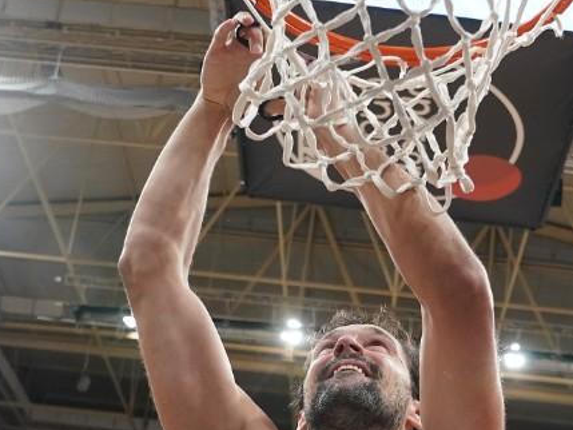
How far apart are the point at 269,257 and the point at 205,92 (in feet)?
63.6

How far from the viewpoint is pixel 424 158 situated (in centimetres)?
271

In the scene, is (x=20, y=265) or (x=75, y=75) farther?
(x=20, y=265)

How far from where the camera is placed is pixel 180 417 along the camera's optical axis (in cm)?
240

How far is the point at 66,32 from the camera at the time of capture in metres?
14.0

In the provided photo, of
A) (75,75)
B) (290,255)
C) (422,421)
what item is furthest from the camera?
(290,255)

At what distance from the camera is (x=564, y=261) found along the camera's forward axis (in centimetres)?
2256

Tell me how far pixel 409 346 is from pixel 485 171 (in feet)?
22.5

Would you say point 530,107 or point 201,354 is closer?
point 201,354

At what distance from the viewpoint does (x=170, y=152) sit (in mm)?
2696

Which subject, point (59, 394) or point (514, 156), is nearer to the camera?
point (514, 156)

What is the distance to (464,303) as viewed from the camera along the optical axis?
2.19 m

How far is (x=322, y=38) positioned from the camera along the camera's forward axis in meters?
2.93

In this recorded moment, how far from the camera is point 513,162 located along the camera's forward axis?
367 inches

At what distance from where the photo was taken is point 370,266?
2266cm

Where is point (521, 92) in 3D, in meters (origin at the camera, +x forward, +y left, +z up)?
(8.66, -1.48, 0.77)

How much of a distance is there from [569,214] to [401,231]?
60.8 feet

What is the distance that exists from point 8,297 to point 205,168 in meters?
19.8

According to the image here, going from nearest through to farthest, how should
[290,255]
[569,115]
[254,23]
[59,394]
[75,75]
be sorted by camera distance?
[254,23]
[569,115]
[75,75]
[290,255]
[59,394]

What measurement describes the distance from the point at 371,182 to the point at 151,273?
43 centimetres

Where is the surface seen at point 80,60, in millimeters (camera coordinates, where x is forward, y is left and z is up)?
(14203, 2071, 1550)

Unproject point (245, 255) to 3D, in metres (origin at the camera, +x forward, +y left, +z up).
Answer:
(22.96, 0.68, -0.68)

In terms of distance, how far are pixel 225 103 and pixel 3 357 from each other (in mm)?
21947
